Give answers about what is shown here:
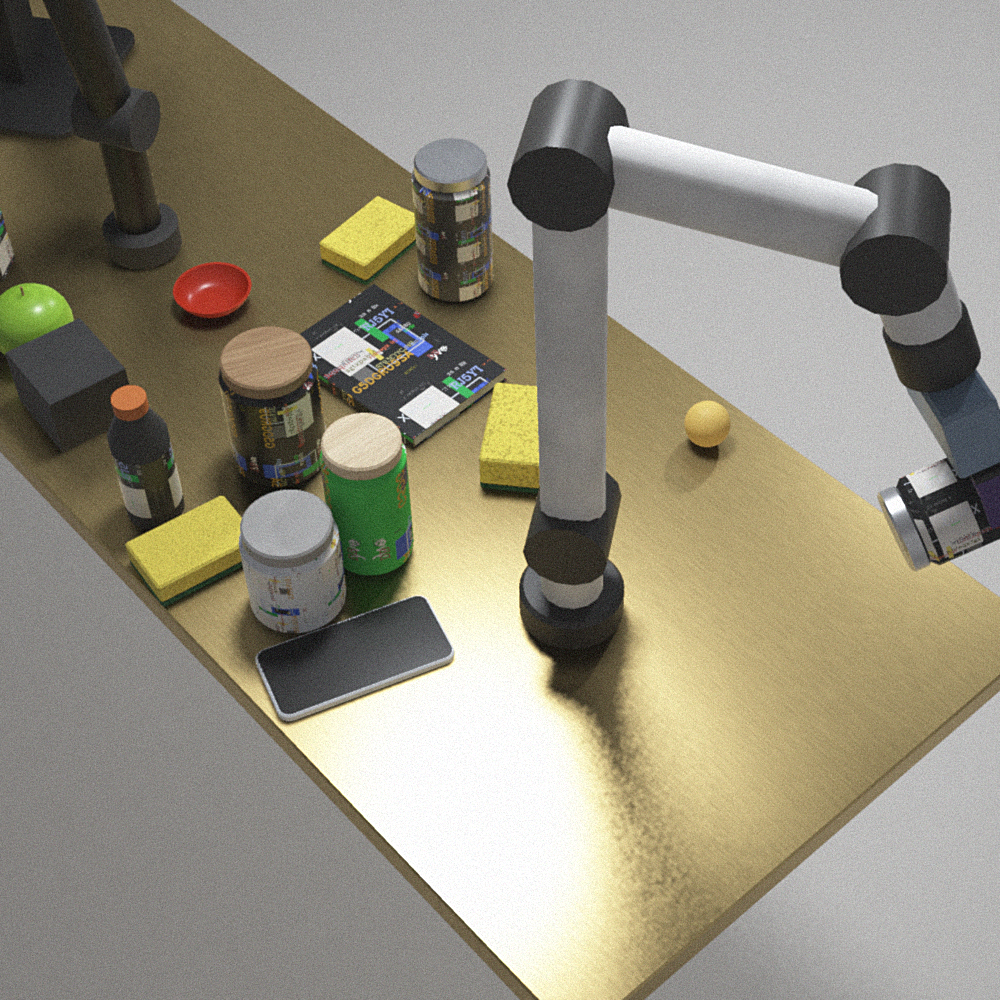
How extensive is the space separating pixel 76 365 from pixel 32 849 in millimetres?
1028

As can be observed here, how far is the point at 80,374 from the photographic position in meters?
1.607

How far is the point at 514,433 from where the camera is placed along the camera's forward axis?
158.0 cm

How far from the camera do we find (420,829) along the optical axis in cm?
135.0

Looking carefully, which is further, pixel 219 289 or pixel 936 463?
pixel 219 289

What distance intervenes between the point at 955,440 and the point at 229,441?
0.726 m

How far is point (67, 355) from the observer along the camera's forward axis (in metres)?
1.625

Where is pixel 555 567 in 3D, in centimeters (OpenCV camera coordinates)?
(4.5, 5.4, 139.5)

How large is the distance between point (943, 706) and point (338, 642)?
0.504 meters

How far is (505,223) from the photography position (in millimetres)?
3296

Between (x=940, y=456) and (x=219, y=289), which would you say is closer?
(x=219, y=289)

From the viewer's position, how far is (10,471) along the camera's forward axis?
2886 mm

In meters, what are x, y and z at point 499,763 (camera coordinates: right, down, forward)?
(0.000, 0.211, 1.389)

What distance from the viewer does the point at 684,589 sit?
4.938ft

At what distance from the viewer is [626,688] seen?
1436mm

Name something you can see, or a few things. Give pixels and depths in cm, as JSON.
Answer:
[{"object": "box", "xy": [67, 383], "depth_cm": 160.0}, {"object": "sponge", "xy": [370, 241], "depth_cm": 178.3}]

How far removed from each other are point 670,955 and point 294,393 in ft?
1.900
